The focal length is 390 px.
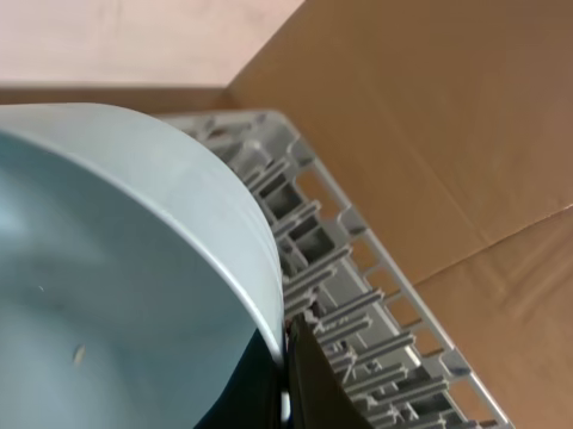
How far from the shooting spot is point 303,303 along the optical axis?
16.19 inches

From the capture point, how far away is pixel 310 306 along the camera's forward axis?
422 mm

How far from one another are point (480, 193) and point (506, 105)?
109 millimetres

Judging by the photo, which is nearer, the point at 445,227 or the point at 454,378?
the point at 454,378

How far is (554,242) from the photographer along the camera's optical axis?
47.7cm

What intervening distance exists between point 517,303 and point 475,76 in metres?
0.29

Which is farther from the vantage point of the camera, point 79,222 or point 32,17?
point 32,17

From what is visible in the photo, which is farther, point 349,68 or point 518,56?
point 349,68

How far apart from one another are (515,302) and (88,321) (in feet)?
1.75

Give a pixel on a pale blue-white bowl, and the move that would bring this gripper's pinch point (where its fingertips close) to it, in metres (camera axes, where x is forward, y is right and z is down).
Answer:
[74, 262], offset (0.038, -0.071, -0.017)

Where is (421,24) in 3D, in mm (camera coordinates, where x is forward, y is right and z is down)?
(470, 163, -230)

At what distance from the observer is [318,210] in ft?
1.46

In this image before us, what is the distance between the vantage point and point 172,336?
5.43 inches

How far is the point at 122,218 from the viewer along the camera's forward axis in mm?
119

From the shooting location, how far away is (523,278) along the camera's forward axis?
0.50 metres

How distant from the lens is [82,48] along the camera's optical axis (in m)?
0.33

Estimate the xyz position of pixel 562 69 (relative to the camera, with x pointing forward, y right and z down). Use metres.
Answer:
(0.427, 0.300, -0.158)

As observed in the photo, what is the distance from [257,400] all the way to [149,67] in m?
0.43
